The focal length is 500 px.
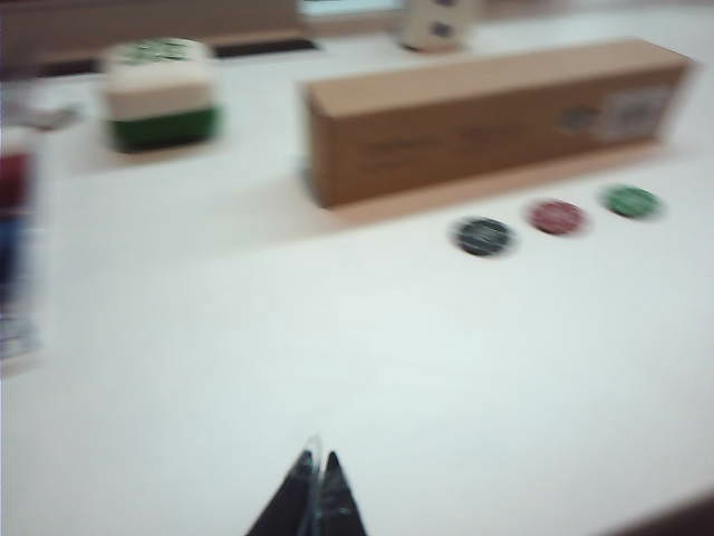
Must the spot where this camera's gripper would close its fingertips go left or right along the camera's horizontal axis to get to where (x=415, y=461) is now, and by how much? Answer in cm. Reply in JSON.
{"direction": "right", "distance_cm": 3.0}

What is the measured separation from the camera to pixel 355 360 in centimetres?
25.2

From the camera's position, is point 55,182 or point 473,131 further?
point 55,182

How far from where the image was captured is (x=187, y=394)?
237mm

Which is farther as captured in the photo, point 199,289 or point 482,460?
point 199,289

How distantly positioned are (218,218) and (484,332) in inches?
7.52

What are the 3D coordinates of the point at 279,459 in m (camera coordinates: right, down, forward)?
(-0.037, 0.080, 0.213)

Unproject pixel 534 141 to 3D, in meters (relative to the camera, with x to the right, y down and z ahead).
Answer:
(0.125, -0.095, 0.376)

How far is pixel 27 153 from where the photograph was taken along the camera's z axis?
329 mm

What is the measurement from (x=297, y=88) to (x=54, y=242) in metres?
0.276

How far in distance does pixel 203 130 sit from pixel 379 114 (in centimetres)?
16.9

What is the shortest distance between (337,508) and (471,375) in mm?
175

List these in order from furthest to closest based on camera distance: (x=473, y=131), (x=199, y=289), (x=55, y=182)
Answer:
(x=55, y=182)
(x=473, y=131)
(x=199, y=289)

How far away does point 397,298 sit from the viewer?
0.285m

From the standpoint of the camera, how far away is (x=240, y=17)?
0.615 metres

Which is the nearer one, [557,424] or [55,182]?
[557,424]

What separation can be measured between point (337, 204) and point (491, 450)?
194 millimetres

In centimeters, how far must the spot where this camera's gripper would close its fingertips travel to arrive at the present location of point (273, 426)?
13.8

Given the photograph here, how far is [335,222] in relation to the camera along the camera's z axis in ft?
1.107

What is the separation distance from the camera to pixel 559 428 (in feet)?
0.737

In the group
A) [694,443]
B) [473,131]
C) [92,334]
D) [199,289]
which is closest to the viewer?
[694,443]

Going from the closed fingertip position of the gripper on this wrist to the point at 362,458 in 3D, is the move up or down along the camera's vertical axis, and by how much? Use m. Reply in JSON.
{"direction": "down", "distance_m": 0.042}

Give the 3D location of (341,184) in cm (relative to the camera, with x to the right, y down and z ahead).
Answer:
(-1.7, -5.7, 34.0)

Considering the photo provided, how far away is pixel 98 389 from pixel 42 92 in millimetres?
385

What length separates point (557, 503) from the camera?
200 mm

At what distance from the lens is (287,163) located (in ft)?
1.298

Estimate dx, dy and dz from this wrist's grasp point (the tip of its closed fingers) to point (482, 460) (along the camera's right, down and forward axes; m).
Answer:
(0.058, 0.042, 0.118)
